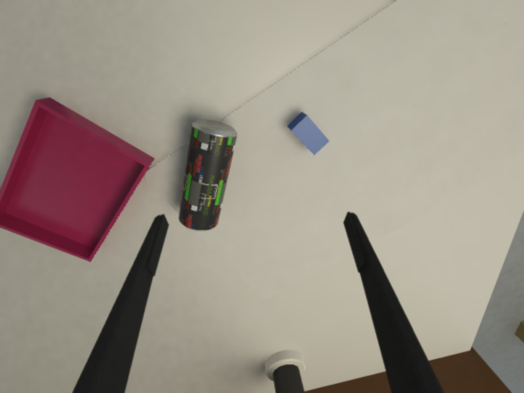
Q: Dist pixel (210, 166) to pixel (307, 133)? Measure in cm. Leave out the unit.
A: 12
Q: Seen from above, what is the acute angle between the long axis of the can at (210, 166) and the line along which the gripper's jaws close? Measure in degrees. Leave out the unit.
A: 75
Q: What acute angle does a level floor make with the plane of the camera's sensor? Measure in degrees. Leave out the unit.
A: 29
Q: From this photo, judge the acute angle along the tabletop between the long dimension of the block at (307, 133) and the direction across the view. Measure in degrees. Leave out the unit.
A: 46
